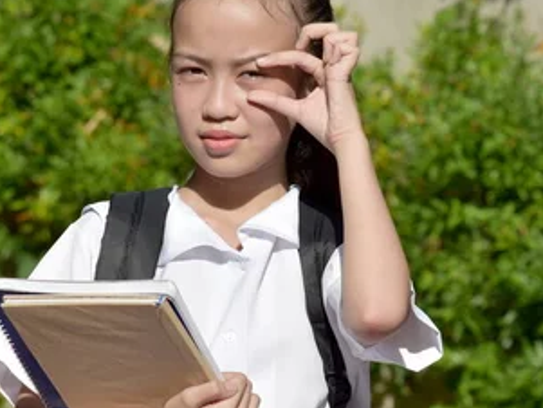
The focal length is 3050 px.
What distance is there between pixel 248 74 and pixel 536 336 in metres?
4.34

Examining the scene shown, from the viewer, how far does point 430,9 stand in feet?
31.4

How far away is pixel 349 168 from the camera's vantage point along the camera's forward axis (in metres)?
3.38

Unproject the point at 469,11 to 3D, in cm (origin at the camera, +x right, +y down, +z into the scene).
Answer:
(60, -58, 926)

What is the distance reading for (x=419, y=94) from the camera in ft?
28.0

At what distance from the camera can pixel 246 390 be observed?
319 centimetres

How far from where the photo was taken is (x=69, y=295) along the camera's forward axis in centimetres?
303

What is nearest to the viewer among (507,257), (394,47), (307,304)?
(307,304)

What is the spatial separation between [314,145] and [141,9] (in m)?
6.30

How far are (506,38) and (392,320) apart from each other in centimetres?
581

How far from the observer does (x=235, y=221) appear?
3.74 m

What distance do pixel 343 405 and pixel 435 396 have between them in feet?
18.0

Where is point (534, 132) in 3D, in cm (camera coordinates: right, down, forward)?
(68, -18, 783)

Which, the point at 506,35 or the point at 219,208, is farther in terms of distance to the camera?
the point at 506,35

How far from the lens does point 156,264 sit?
362cm

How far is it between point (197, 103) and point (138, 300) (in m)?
0.64

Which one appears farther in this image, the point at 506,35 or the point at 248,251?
the point at 506,35

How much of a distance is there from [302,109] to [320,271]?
21 centimetres

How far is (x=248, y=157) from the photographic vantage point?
358 cm

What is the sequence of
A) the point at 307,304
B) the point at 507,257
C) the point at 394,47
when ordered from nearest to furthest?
the point at 307,304
the point at 507,257
the point at 394,47

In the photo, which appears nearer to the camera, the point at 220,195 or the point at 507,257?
the point at 220,195

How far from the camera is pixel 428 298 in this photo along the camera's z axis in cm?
810

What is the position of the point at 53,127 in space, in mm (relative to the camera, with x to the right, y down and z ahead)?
(-690, -242, 9614)
